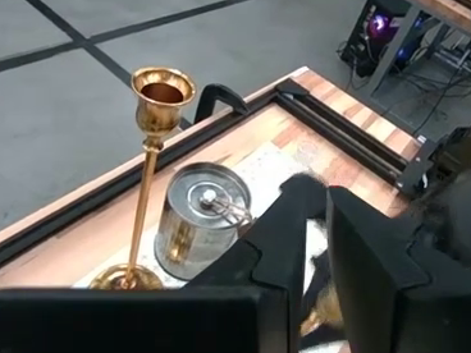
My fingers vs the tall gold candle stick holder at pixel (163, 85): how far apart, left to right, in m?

left: 0.074 m

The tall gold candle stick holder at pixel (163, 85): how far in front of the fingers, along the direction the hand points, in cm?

12.4 cm

